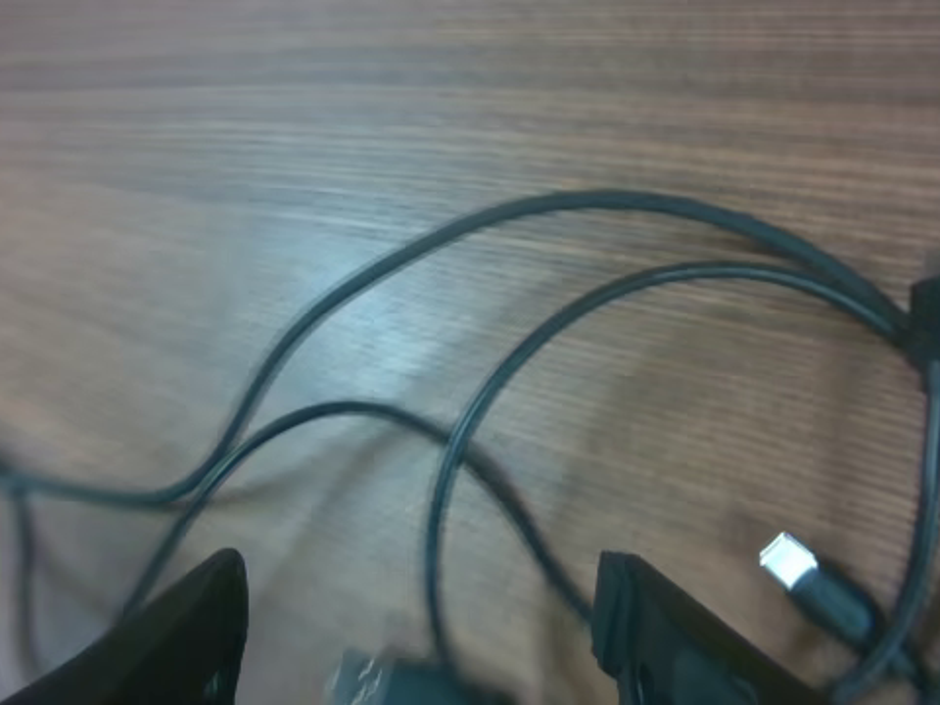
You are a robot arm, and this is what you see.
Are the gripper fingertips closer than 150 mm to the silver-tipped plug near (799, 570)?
Yes.

